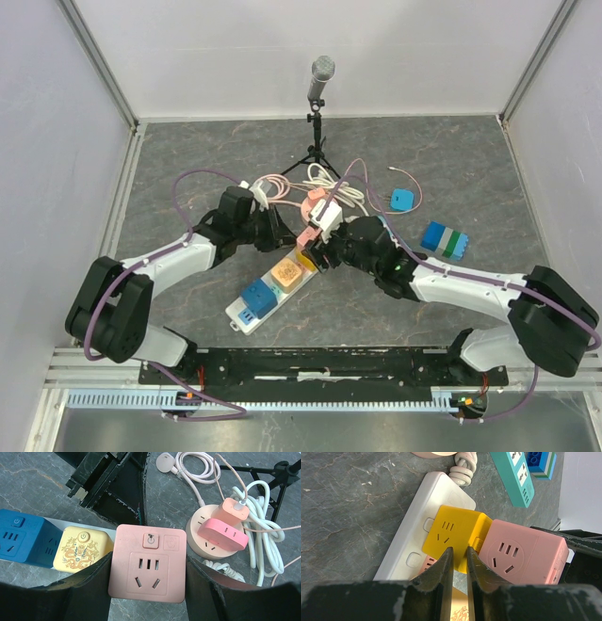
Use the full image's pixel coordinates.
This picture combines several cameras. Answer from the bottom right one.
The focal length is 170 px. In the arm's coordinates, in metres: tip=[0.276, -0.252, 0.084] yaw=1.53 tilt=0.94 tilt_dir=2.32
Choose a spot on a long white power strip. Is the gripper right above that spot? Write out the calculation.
Long white power strip: at (411, 540)
Where the gripper would land: (435, 540)
Error right in the picture ≈ -0.019 m
Error up in the picture ≈ 0.000 m
Picture right, in the arm's axes = (cos(yaw), sin(yaw)) = (cos(1.53), sin(1.53)) = (0.041, 0.999)
Picture up, in the arm's axes = (-sin(yaw), cos(yaw)) = (-0.999, 0.041)
Move = error right · picture right + error up · picture up = -0.019 · (0.041, 0.999) + 0.000 · (-0.999, 0.041) = (-0.001, -0.019) m
New position = tip + move = (0.276, -0.252) + (-0.001, -0.019) = (0.275, -0.271) m
Distance to move = √((-0.001)² + (-0.019)²) = 0.019 m
Lined up (within 0.02 m)? 0.019 < 0.02, so yes
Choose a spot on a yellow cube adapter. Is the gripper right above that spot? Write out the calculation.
Yellow cube adapter: at (455, 533)
Where the gripper would land: (435, 540)
Error right in the picture ≈ 0.010 m
Error up in the picture ≈ 0.010 m
Picture right, in the arm's axes = (cos(yaw), sin(yaw)) = (cos(1.53), sin(1.53)) = (0.041, 0.999)
Picture up, in the arm's axes = (-sin(yaw), cos(yaw)) = (-0.999, 0.041)
Move = error right · picture right + error up · picture up = 0.010 · (0.041, 0.999) + 0.010 · (-0.999, 0.041) = (-0.010, 0.010) m
New position = tip + move = (0.276, -0.252) + (-0.010, 0.010) = (0.266, -0.242) m
Distance to move = √((-0.010)² + 0.010²) = 0.014 m
Lined up (within 0.02 m)? 0.014 < 0.02, so yes
